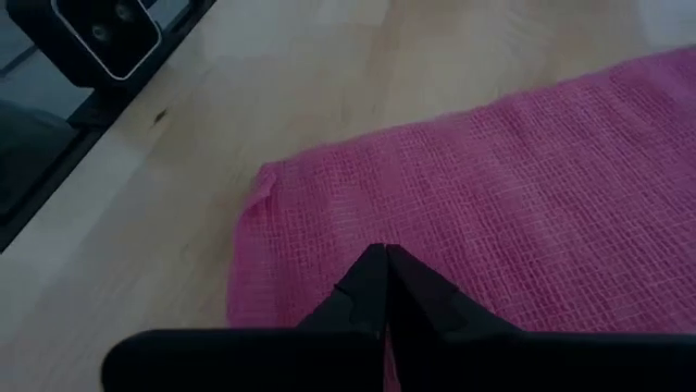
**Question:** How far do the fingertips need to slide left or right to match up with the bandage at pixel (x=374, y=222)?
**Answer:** Left by 2 millimeters.

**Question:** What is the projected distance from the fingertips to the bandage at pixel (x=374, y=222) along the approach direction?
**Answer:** 20 millimeters.

